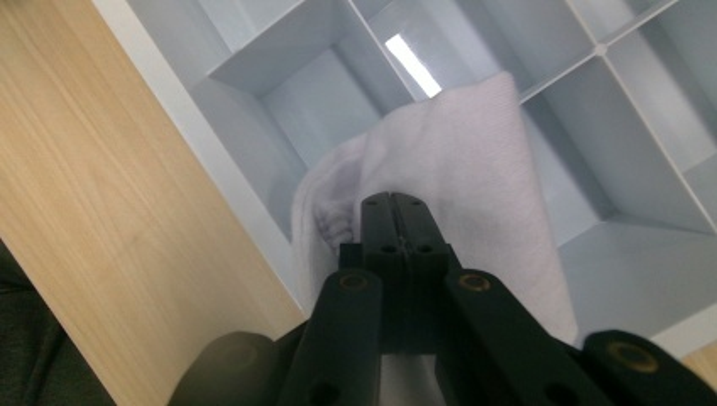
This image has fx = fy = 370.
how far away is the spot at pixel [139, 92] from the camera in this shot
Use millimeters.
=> roughly 192 millimeters
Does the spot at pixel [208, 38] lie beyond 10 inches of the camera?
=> nope
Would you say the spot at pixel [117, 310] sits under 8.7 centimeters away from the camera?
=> nope
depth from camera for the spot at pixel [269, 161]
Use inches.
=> roughly 5.5 inches
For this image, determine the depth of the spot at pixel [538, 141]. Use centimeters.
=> roughly 17.5 centimeters
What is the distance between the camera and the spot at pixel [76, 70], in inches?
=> roughly 7.6 inches
